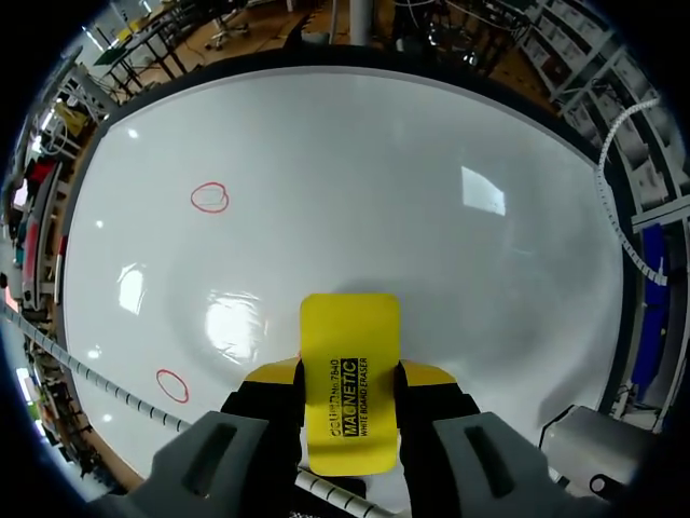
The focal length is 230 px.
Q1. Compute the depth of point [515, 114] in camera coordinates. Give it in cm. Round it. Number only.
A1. 16

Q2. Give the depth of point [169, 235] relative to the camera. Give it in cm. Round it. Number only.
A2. 15

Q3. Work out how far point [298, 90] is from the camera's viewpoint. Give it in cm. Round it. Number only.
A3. 16

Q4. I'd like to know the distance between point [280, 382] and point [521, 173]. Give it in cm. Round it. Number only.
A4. 23

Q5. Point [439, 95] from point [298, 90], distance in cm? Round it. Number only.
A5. 13

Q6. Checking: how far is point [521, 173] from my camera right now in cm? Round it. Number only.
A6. 15

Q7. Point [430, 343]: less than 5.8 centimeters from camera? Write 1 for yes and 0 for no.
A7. 0

